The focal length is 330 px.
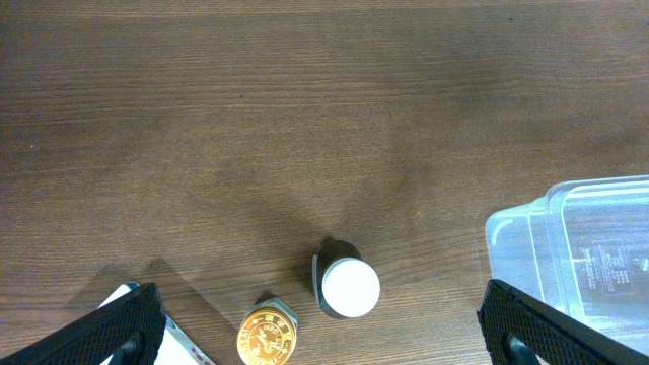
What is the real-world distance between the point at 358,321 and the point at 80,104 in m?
0.315

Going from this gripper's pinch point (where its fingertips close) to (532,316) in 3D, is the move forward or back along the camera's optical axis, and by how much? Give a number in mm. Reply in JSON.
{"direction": "back", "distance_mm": 22}

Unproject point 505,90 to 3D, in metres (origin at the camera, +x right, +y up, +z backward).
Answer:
(0.185, 0.095, -0.334)

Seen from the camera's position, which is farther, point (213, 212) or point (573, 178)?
point (573, 178)

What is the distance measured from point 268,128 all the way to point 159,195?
0.367 feet

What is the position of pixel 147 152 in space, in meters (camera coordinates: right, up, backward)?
(-0.159, 0.028, -0.293)

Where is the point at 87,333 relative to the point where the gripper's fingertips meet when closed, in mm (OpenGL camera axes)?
(-47, 3, 29)

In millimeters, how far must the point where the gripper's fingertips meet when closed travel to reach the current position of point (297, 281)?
192

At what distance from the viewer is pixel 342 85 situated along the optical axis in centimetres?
32.2

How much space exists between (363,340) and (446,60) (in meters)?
0.281

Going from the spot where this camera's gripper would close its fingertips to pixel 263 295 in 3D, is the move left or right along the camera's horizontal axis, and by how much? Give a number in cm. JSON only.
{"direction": "left", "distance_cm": 5.1}

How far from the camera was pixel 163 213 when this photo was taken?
0.927 ft

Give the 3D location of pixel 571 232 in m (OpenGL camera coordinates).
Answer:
(0.231, -0.046, -0.306)

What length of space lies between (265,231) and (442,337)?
17.6 cm

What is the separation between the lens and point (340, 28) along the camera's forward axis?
0.336 meters

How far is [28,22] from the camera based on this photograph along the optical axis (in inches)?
12.26

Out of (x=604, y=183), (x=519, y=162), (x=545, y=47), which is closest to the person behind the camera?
(x=604, y=183)

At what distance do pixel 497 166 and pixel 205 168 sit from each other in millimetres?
274

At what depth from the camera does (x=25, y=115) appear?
29.2 cm

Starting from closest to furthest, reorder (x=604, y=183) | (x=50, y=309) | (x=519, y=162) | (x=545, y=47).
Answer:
(x=604, y=183) → (x=50, y=309) → (x=519, y=162) → (x=545, y=47)

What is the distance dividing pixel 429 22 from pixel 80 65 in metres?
0.347

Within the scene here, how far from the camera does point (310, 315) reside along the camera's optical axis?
0.897 feet

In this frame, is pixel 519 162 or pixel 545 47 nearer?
pixel 519 162

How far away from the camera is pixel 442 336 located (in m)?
0.278

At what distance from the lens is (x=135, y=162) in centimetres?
29.0

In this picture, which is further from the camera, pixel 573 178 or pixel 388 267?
pixel 573 178

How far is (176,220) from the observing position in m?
0.282
